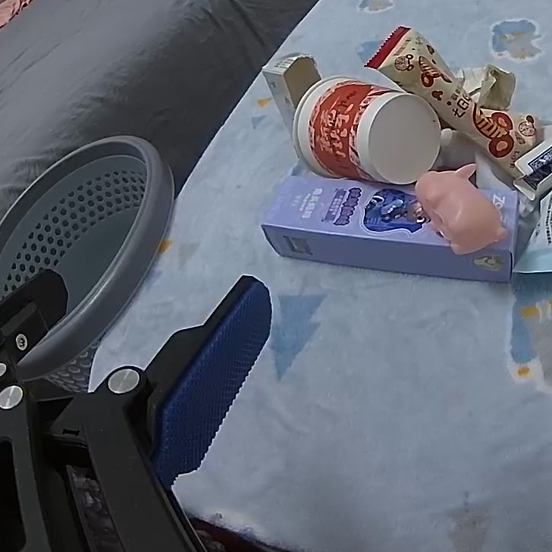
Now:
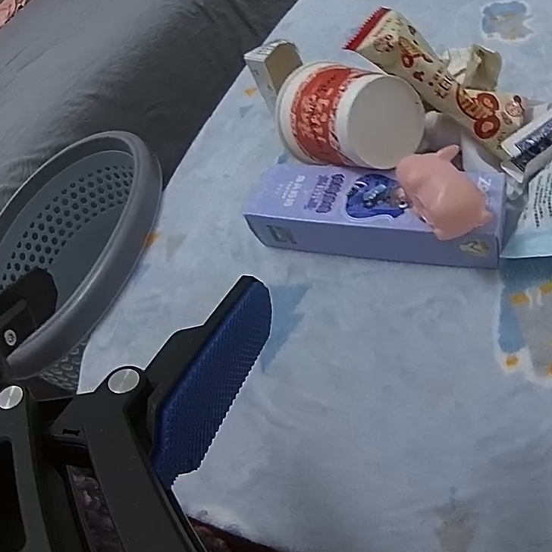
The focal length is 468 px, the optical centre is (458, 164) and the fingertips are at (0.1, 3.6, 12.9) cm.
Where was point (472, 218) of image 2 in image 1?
[488, 234]
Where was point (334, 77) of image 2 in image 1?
[354, 93]
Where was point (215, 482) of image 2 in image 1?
[227, 486]
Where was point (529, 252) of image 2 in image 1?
[540, 268]
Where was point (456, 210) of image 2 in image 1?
[473, 226]
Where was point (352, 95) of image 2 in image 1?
[373, 112]
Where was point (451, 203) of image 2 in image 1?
[469, 220]
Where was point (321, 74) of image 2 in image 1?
[339, 89]
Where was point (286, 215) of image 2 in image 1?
[304, 227]
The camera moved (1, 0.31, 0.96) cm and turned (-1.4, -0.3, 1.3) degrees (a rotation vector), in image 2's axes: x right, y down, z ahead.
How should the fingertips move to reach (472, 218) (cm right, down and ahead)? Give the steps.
In image 1: (488, 234)
Lens distortion: small
With the camera's turn undone = (488, 234) rotated by (1.4, 0.3, -1.3) degrees = (492, 222)
Shift in x = 492 − 472 = 20 px
Pixels from centre = 492 − 458 = 34 px
Depth = (focal length × move right − pixels from centre × move ahead) / shift = (468 × 1 − 34 × 0.96) / 20 = (468 − 32.64) / 20 = 435.36 / 20 = 21.8 cm
Right of the camera = (x − centre x) × depth / focal length = (472 − 458) × 21.8 / 468 = 0.7 cm
Down from the camera = (y − centre y) × depth / focal length = (218 − 164) × 21.8 / 468 = 2.5 cm
From the fingertips = (right, down, depth) − fingertips = (0.7, 2.5, 21.8) − (0.1, 3.6, 12.9) = (0.6, -1.1, 8.9) cm
Between the fingers? no
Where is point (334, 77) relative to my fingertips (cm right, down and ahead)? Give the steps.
In image 1: (354, 93)
Lens distortion: too large to triangulate
Depth by eye ≈ 26.7 cm
Right of the camera ≈ -7.3 cm
Down from the camera ≈ -5.2 cm
From the fingertips = (right, down, depth) − fingertips = (-7.3, -5.2, 26.7) − (0.1, 3.6, 12.9) = (-7.4, -8.8, 13.8) cm
Between the fingers? no
